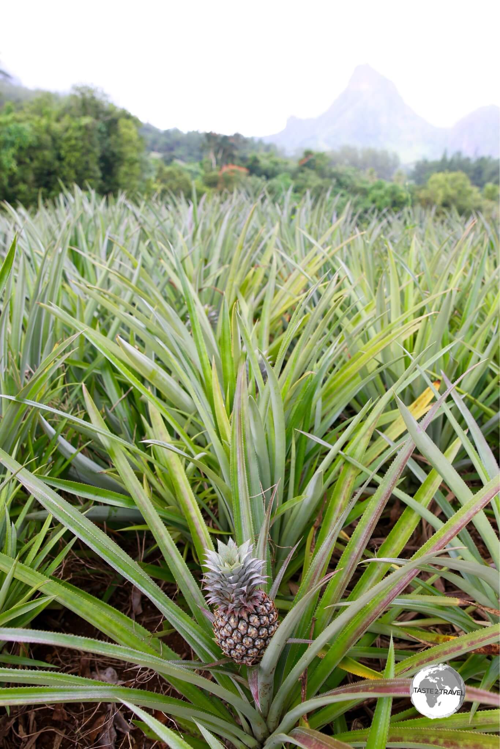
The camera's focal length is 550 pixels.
How wide does the hand have to open to take the pineapple, in millimetres?
About 108 mm
How wide does the hand have to open to take the pineapple crown, in millimetres?
About 112 mm
dist the pineapple crown @ (234, 576) to the pineapple @ (239, 603), in millimetres?
About 49 mm
The pineapple: how long, in millimetres?
About 229 mm
How far away does the pineapple crown sit from the point where this was shot, in millimetres?
About 968 mm
